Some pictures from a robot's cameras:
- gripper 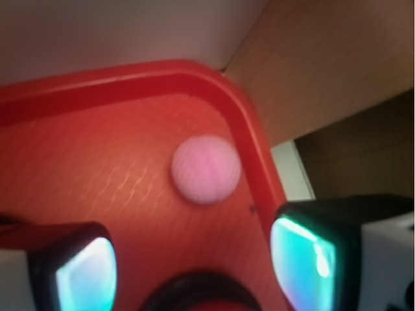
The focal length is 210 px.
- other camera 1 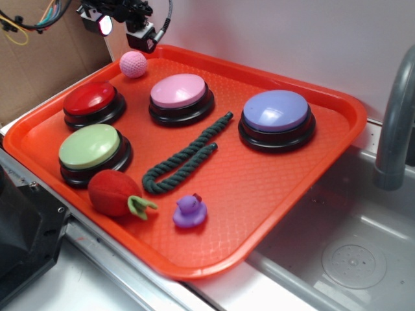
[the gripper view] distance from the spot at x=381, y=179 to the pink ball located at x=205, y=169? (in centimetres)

13.3 centimetres

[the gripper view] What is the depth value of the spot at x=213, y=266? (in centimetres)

13.8 centimetres

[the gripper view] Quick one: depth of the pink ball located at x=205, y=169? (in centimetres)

11.7 centimetres

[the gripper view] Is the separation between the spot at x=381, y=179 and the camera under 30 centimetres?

yes

